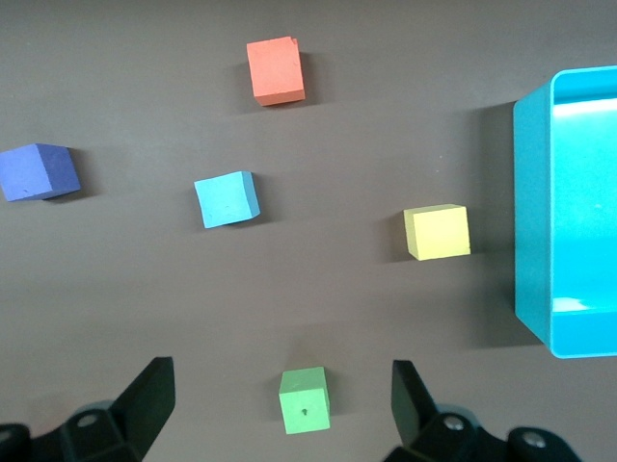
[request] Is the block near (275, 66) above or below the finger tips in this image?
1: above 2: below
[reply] 1
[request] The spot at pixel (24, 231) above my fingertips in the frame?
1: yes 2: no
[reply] 1
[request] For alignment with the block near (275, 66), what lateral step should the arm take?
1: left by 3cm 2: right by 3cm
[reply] 1
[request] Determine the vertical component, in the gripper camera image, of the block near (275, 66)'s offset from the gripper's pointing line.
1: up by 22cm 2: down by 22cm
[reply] 1
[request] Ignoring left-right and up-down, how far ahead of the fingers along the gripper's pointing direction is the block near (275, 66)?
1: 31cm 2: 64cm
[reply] 1
